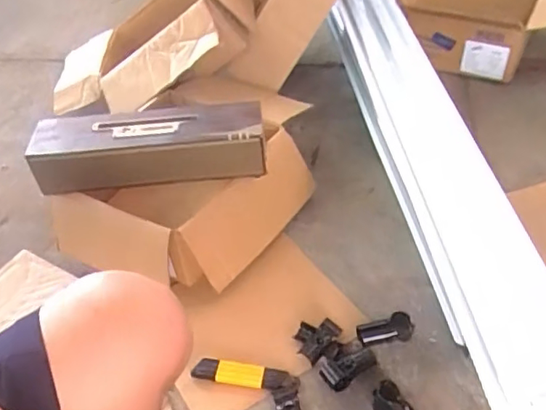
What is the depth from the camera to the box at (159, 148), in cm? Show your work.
Edge pixels: (24, 157), (265, 135)
Actual size across the view: about 40.8 cm
Size in the image = sqrt((265 - 24)^2 + (157 - 135)^2) = 242 px
Focal length: about 550 px
Depth = focal length * actual size / size in the image = 550 * 40.8 / 242 = 92.7 cm
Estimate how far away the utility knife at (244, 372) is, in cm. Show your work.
Edge pixels: (193, 367), (297, 383)
Actual size across the view: about 15.0 cm
Size in the image = sqrt((297 - 193)^2 + (383 - 367)^2) = 105 px
Depth = focal length * actual size / size in the image = 550 * 15.0 / 105 = 78.6 cm
